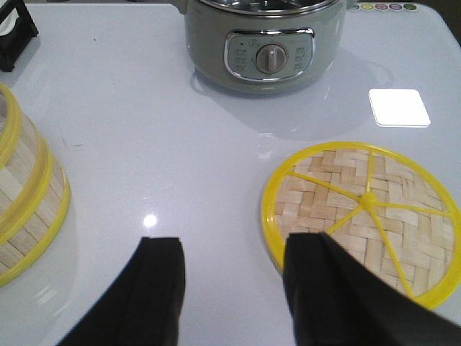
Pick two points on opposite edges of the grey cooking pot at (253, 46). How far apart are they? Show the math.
Physical size ≈ 22.5 cm
Opposite edges: (187, 46), (338, 46)
Size in pixels = 338 − 187 = 151 px
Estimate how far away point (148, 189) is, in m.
0.448
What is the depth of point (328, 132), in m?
0.507
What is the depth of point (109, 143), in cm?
50.0
